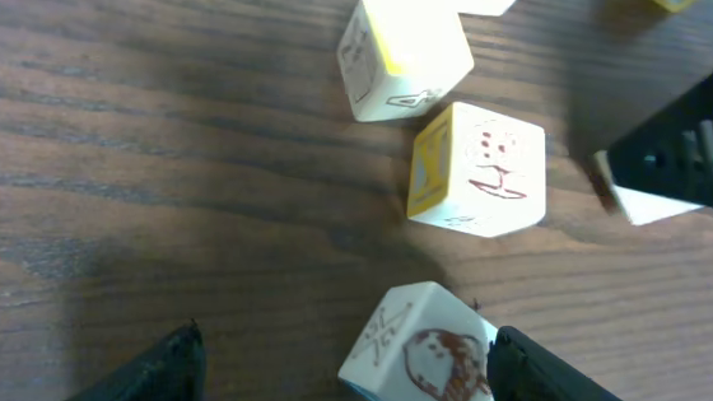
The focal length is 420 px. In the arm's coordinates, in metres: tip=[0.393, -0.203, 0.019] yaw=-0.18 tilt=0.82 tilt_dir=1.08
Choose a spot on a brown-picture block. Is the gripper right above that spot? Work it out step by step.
Brown-picture block: pixel (428, 355)
Going straight down, the gripper lands at: (315, 345)
Error right in the image ≈ 0.021 m
Error up in the image ≈ -0.001 m
Image right, in the arm's axes = (cos(yaw), sin(yaw)) = (cos(-0.18), sin(-0.18)) = (0.984, -0.179)
Image up, in the arm's axes = (-sin(yaw), cos(yaw)) = (0.179, 0.984)
Move = error right × image right + error up × image up = 0.021 × (0.984, -0.179) + (-0.001) × (0.179, 0.984) = (0.020, -0.005) m
Target = tip + move = (0.393, -0.203) + (0.020, -0.005) = (0.413, -0.208) m
Length of the move = √(0.020² + (-0.005)²) = 0.021 m
Lined up (within 0.02 m)? 0.021 ≥ 0.02, so no
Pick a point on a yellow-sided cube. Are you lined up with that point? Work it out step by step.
Yellow-sided cube: pixel (479, 168)
Going straight down, the gripper lands at: (315, 345)
Error right in the image ≈ 0.039 m
Error up in the image ≈ 0.049 m
Image right, in the arm's axes = (cos(yaw), sin(yaw)) = (cos(-0.18), sin(-0.18)) = (0.984, -0.179)
Image up, in the arm's axes = (-sin(yaw), cos(yaw)) = (0.179, 0.984)
Move = error right × image right + error up × image up = 0.039 × (0.984, -0.179) + 0.049 × (0.179, 0.984) = (0.047, 0.041) m
Target = tip + move = (0.393, -0.203) + (0.047, 0.041) = (0.440, -0.162) m
Length of the move = √(0.047² + 0.041²) = 0.062 m
Lined up (within 0.02 m)? 0.062 ≥ 0.02, so no
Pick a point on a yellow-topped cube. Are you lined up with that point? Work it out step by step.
Yellow-topped cube: pixel (402, 49)
Going straight down, the gripper lands at: (315, 345)
Error right in the image ≈ 0.016 m
Error up in the image ≈ 0.083 m
Image right, in the arm's axes = (cos(yaw), sin(yaw)) = (cos(-0.18), sin(-0.18)) = (0.984, -0.179)
Image up, in the arm's axes = (-sin(yaw), cos(yaw)) = (0.179, 0.984)
Move = error right × image right + error up × image up = 0.016 × (0.984, -0.179) + 0.083 × (0.179, 0.984) = (0.031, 0.079) m
Target = tip + move = (0.393, -0.203) + (0.031, 0.079) = (0.424, -0.124) m
Length of the move = √(0.031² + 0.079²) = 0.085 m
Lined up (within 0.02 m)? 0.085 ≥ 0.02, so no
